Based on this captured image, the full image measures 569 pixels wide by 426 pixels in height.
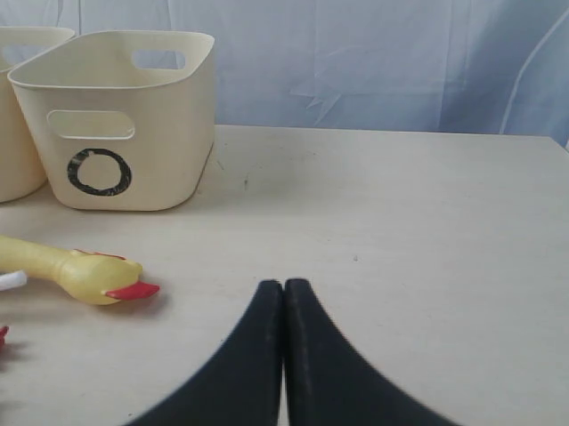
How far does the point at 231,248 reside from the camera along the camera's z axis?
0.437 meters

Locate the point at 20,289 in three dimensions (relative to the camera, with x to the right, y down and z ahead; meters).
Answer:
(-0.230, 0.066, 0.388)

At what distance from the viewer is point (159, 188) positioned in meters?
0.469

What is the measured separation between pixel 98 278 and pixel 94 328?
0.040 m

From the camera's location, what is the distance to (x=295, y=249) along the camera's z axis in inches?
17.21

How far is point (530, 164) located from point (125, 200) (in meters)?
0.518

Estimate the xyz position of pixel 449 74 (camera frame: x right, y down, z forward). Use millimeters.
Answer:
(286, -241, 757)

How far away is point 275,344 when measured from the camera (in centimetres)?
8.6

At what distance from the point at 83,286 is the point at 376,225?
28.8cm

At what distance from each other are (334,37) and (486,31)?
0.249 m

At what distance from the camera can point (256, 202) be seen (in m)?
0.507

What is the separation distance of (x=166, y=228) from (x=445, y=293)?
0.280m

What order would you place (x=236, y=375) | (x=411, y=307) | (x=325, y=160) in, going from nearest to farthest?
(x=236, y=375) < (x=411, y=307) < (x=325, y=160)

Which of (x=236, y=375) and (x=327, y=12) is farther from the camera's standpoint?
(x=327, y=12)

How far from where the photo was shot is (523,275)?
0.412 m

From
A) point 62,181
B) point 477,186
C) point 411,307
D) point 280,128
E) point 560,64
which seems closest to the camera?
point 411,307

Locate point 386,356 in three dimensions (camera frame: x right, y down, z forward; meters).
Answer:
(0.076, 0.107, 0.336)

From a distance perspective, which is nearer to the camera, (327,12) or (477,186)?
(477,186)

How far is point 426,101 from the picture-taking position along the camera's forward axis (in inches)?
30.87

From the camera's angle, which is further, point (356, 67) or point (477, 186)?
point (356, 67)

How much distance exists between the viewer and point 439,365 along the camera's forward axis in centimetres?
33.0

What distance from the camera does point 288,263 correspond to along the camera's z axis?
1.377 ft

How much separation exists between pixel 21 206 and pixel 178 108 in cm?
22.4
